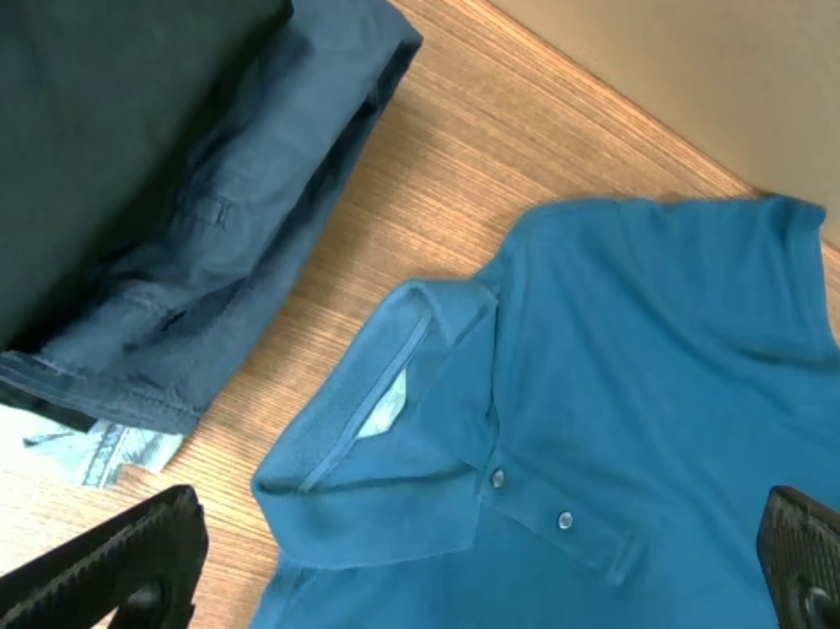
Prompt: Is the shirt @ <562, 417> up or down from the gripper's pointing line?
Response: down

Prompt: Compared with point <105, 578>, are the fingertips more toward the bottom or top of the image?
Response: top

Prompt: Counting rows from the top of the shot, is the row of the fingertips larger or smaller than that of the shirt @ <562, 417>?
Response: larger

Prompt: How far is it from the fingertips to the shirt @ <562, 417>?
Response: approx. 12.4 in

